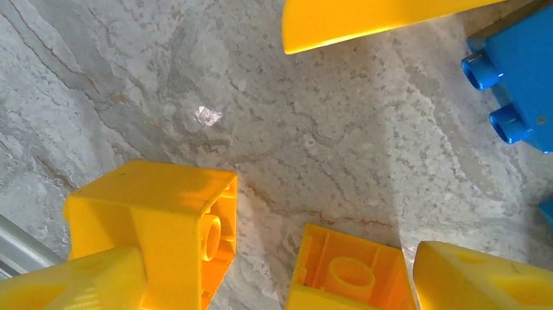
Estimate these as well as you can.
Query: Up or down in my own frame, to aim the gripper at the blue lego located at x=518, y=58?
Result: up
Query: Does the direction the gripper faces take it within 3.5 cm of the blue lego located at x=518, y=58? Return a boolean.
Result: false
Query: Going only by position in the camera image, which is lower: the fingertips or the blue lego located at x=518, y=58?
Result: the fingertips
